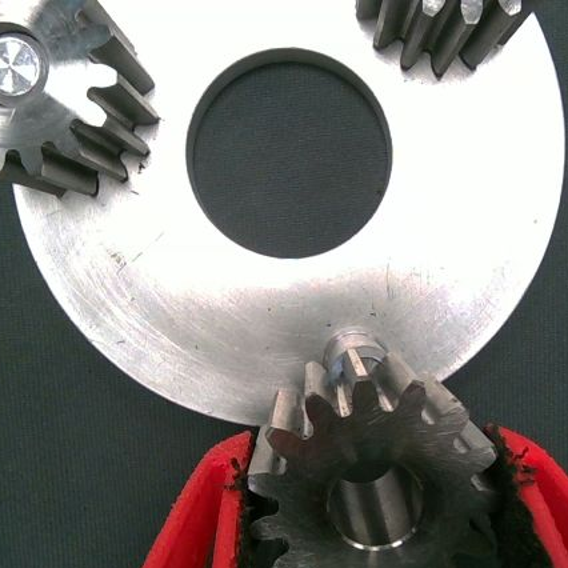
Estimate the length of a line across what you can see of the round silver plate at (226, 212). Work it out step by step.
Actual span ≈ 13.1 cm
Opposite edges: (20, 212), (555, 212)
Span in pixels = 555 − 20 = 535 px
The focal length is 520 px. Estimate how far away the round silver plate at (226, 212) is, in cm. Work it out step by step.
Distance = focal length × actual span / span in pixels = 520 × 13.1 / 535 = 12.7 cm
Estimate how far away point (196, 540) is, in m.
0.07
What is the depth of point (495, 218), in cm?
12.7
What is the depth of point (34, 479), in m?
0.14
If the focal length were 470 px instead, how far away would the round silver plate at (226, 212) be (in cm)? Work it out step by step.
Distance = focal length × actual span / span in pixels = 470 × 13.1 / 535 = 11.5 cm
